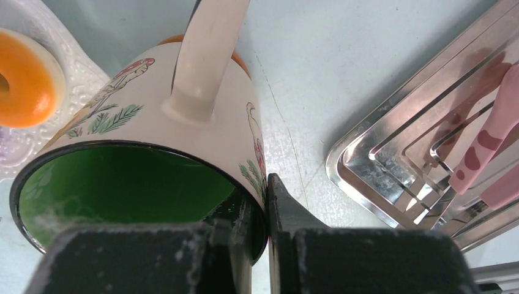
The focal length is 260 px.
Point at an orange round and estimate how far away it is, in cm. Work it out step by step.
Position in the image: (21, 79)
Edges: (33, 40), (33, 126)
Size in pixels = 126 - 40 = 86 px
Actual size ≈ 6.0 cm
Distance from the camera = focal length × actual size / size in pixels = 260 × 6.0 / 86 = 18.1 cm
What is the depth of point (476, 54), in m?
0.21
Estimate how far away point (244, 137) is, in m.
0.12
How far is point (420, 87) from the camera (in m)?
0.23
